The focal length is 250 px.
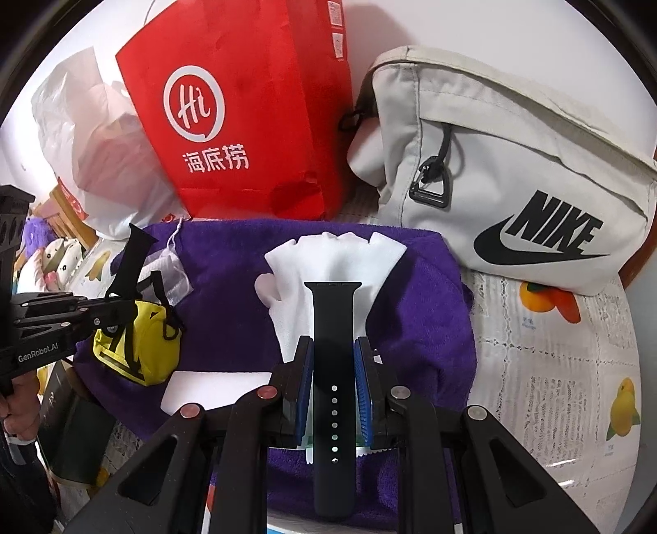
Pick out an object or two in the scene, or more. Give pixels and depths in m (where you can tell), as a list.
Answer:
- pouch (135,349): 0.167 m
- grey Nike bag (513,173): 0.131 m
- purple towel (431,328): 0.146 m
- white glove (329,259): 0.158 m
- fruit-print tablecloth (575,390)

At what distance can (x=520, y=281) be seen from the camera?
7.73 inches

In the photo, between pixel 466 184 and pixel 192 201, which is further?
pixel 192 201

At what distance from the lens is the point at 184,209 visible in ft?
1.044

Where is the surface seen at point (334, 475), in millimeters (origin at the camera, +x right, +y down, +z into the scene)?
(0, 84, 85)

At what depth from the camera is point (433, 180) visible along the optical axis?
0.169 m

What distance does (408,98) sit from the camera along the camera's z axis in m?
0.145

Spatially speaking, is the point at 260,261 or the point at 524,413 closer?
the point at 524,413

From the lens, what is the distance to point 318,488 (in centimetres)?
8.2

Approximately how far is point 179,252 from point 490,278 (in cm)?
32.7

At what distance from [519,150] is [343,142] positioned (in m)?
0.166

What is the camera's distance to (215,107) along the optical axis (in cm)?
16.5

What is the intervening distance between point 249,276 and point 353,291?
12.3 centimetres

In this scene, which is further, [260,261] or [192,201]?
[192,201]

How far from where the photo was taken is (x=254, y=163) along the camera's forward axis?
207mm

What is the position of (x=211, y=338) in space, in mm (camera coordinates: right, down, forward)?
(-104, 50, 193)

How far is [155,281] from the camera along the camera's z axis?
0.191 metres

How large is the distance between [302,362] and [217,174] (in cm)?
22.6
